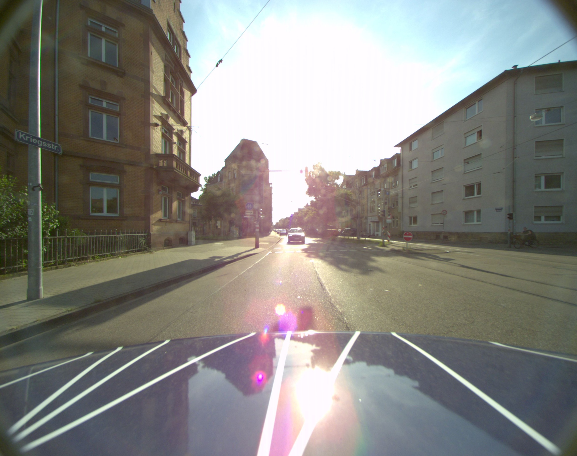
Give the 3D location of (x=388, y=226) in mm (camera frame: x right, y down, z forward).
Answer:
(18273, -664, 37638)

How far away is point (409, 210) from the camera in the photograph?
31.8m

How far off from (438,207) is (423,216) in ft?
9.04

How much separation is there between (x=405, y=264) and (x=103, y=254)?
12.5 meters

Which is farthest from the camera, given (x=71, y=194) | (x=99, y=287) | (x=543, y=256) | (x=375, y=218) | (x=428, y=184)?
(x=375, y=218)

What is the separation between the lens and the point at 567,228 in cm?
1753

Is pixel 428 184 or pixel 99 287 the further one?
pixel 428 184

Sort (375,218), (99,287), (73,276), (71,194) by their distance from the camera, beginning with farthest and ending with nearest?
(375,218) → (71,194) → (73,276) → (99,287)

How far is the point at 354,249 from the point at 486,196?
16.6 metres

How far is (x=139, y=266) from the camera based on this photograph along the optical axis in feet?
25.5

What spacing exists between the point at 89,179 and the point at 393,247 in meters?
19.3

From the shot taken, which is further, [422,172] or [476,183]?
[422,172]

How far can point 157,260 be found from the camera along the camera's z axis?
9109 millimetres

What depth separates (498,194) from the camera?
19178mm

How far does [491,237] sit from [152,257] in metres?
28.4

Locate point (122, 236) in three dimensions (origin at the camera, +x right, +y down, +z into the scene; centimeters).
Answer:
(-846, 32, 1029)

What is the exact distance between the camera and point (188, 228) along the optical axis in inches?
628

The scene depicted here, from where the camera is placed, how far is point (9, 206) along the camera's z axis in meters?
5.40

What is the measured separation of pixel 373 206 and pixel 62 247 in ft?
147

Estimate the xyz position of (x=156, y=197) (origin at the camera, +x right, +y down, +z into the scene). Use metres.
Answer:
(-7.68, -1.86, 11.66)

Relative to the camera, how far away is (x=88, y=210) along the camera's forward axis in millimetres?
9729

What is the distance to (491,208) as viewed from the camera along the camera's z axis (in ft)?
65.2
